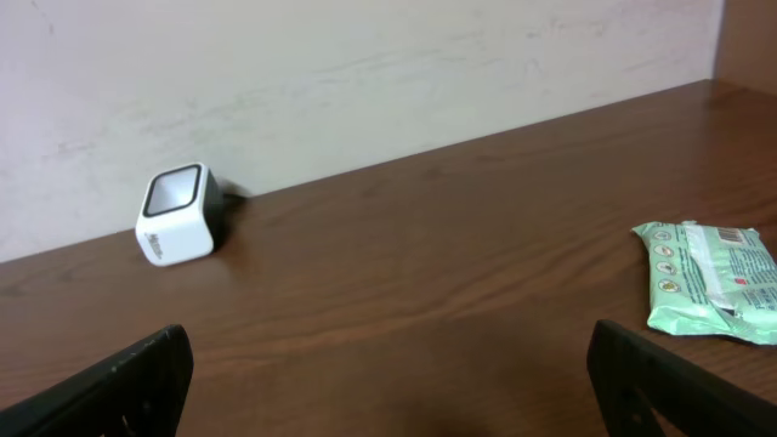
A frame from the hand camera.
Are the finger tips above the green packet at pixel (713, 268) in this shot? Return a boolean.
False.
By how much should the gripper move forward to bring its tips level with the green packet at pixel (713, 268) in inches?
6.4 inches.
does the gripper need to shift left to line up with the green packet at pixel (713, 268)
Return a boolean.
False
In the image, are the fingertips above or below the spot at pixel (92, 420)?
Above.
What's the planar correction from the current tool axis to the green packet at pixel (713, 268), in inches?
9.0 inches to the right, 2.9 inches down.
